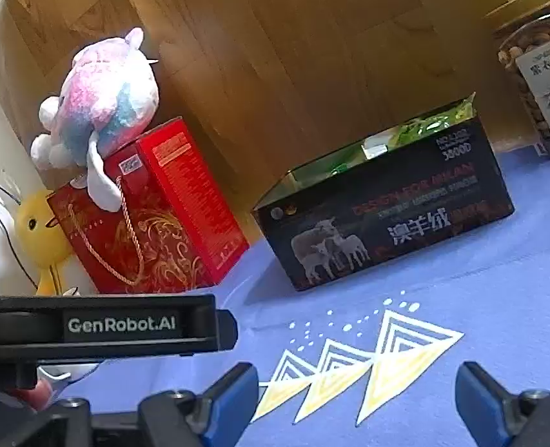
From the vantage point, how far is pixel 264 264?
52.6cm

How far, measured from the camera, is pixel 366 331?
310mm

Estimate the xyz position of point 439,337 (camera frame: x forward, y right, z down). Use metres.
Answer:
(0.261, 0.094, 0.065)

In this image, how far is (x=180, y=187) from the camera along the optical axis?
0.56 m

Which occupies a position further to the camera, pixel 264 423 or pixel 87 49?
pixel 87 49

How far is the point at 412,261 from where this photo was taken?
1.186 ft

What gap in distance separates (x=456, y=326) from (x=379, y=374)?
0.174 ft

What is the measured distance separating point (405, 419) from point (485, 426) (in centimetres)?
14.3

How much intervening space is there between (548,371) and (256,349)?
22.4cm

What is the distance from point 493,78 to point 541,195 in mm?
198

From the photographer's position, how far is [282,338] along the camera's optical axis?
1.173ft

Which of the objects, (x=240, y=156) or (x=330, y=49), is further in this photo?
(x=240, y=156)

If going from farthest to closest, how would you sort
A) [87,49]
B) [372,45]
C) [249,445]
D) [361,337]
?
1. [87,49]
2. [372,45]
3. [361,337]
4. [249,445]

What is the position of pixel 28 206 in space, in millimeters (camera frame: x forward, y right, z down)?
(655, -372, -30)

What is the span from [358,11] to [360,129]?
142 mm

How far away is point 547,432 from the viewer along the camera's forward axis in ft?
0.22

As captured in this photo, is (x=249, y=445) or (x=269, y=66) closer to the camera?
(x=249, y=445)

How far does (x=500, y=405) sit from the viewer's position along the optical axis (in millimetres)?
84

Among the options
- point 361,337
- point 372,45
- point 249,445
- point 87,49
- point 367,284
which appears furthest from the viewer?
point 87,49

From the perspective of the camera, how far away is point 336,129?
57.2 centimetres

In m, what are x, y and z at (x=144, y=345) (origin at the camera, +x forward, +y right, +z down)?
(0.143, -0.042, 0.037)

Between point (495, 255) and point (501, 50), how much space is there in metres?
0.22

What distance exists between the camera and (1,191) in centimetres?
83.4
